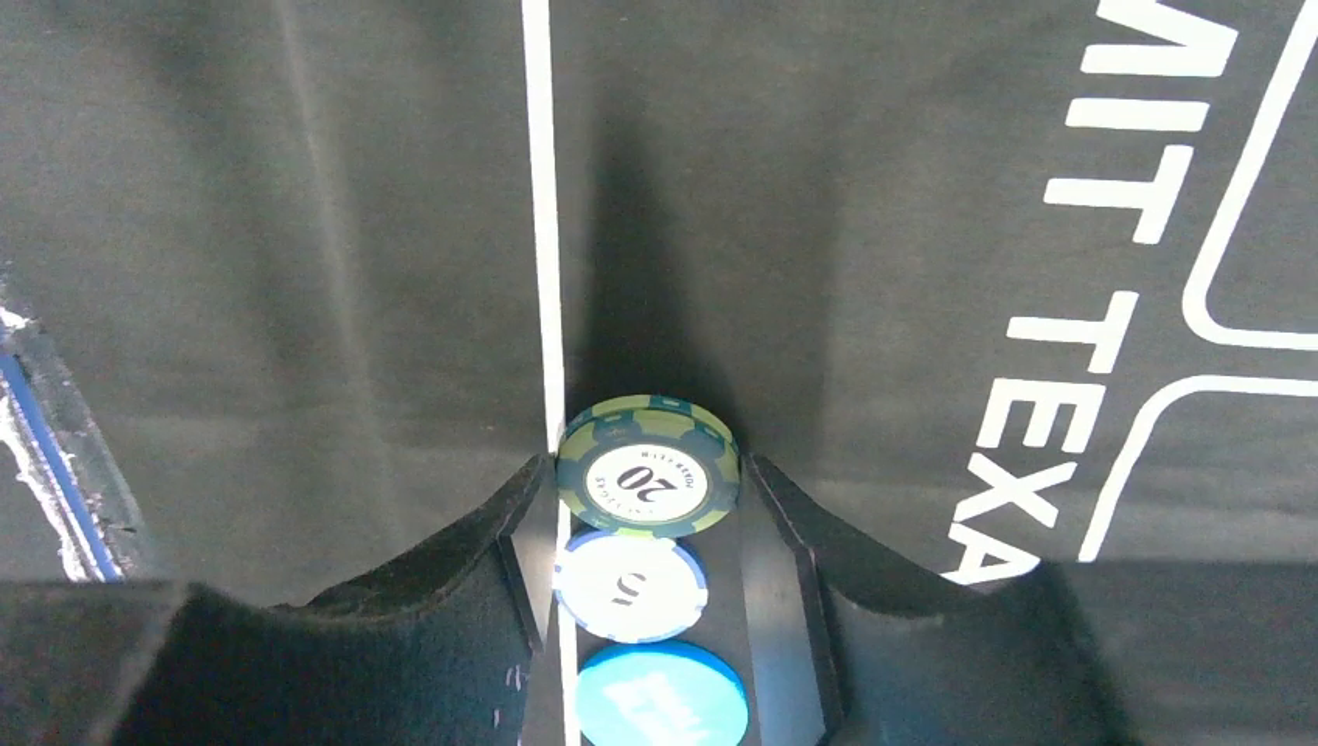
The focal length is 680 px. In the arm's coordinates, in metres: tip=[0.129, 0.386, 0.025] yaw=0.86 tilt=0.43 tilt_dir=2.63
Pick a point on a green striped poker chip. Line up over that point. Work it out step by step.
Green striped poker chip: pixel (648, 463)
Going straight down, the gripper lands at: (651, 466)
Offset right in the image ≈ 0.000 m
Offset up in the image ≈ 0.006 m
Image right, in the arm's axes = (cos(yaw), sin(yaw)) = (cos(0.86), sin(0.86)) = (0.652, 0.758)
Image up, in the arm's axes = (-sin(yaw), cos(yaw)) = (-0.758, 0.652)
Move = offset right × image right + offset up × image up = 0.000 × (0.652, 0.758) + 0.006 × (-0.758, 0.652) = (-0.005, 0.004) m
Goal = tip + move = (0.129, 0.386) + (-0.005, 0.004) = (0.124, 0.390) m
Length of the move = √((-0.005)² + 0.004²) = 0.006 m
Lined up before the move (within 0.02 m)? 0.006 < 0.02, so yes
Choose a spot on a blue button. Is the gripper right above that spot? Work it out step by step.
Blue button: pixel (661, 700)
Going straight down, the gripper lands at: (651, 466)
Offset right in the image ≈ 0.002 m
Offset up in the image ≈ -0.082 m
Image right, in the arm's axes = (cos(yaw), sin(yaw)) = (cos(0.86), sin(0.86)) = (0.652, 0.758)
Image up, in the arm's axes = (-sin(yaw), cos(yaw)) = (-0.758, 0.652)
Move = offset right × image right + offset up × image up = 0.002 × (0.652, 0.758) + (-0.082) × (-0.758, 0.652) = (0.063, -0.052) m
Goal = tip + move = (0.129, 0.386) + (0.063, -0.052) = (0.192, 0.334) m
Length of the move = √(0.063² + (-0.052)²) = 0.082 m
Lined up (within 0.02 m)? 0.082 ≥ 0.02, so no
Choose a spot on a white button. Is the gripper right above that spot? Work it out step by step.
White button: pixel (630, 586)
Going straight down, the gripper lands at: (651, 466)
Offset right in the image ≈ -0.007 m
Offset up in the image ≈ -0.041 m
Image right, in the arm's axes = (cos(yaw), sin(yaw)) = (cos(0.86), sin(0.86)) = (0.652, 0.758)
Image up, in the arm's axes = (-sin(yaw), cos(yaw)) = (-0.758, 0.652)
Move = offset right × image right + offset up × image up = -0.007 × (0.652, 0.758) + (-0.041) × (-0.758, 0.652) = (0.027, -0.032) m
Goal = tip + move = (0.129, 0.386) + (0.027, -0.032) = (0.156, 0.354) m
Length of the move = √(0.027² + (-0.032)²) = 0.042 m
Lined up (within 0.02 m)? 0.042 ≥ 0.02, so no
